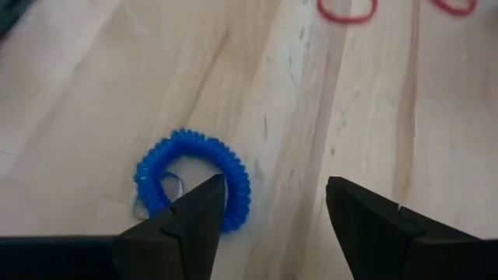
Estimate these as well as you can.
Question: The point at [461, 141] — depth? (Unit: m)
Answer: about 0.143 meters

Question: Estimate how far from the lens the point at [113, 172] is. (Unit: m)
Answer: about 0.121 meters

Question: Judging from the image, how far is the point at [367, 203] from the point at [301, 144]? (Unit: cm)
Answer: about 6.3 centimeters

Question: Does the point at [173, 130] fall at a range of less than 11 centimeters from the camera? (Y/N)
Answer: N

